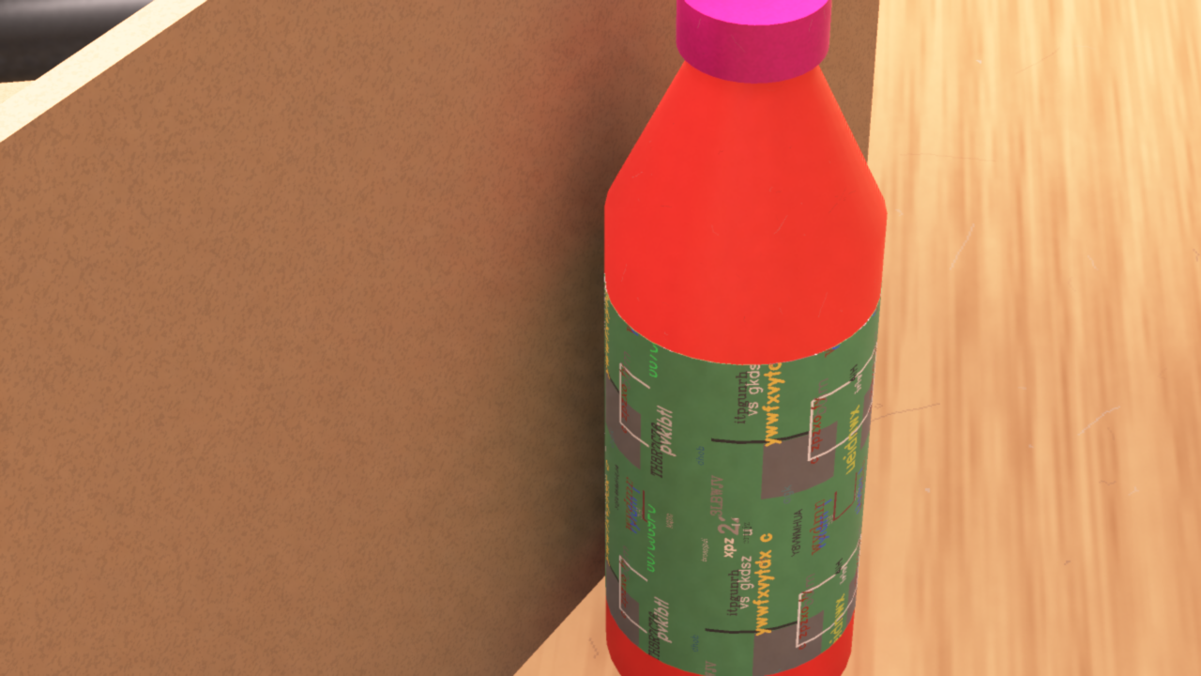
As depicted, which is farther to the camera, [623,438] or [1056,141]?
[1056,141]

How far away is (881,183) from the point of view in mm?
748

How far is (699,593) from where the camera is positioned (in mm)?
559

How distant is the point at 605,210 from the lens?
0.53m

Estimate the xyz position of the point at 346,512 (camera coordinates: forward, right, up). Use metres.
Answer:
(0.502, -0.049, -0.034)

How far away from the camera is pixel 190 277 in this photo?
429 millimetres

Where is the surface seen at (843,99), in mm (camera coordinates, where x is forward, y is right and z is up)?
(646, 61, 60)

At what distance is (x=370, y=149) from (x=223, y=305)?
0.04 metres

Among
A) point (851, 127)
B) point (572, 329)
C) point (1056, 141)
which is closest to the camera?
point (572, 329)

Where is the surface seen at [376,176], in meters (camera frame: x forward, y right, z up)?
(0.469, -0.041, 0.029)

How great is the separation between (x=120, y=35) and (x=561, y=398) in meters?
0.19

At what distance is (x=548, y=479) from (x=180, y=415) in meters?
0.15

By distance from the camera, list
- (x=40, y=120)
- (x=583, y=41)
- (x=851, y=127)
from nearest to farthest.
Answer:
(x=40, y=120) < (x=583, y=41) < (x=851, y=127)

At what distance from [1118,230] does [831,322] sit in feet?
0.78

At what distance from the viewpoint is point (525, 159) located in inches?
20.27

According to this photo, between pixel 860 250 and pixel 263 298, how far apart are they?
129 millimetres

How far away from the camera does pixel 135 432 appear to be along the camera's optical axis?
0.43 meters

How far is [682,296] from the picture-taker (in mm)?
511

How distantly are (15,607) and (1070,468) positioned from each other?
315mm

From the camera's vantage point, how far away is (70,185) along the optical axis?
0.39m

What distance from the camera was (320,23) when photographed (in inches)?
17.18

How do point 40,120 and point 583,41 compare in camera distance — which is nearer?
point 40,120

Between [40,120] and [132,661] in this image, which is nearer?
[40,120]
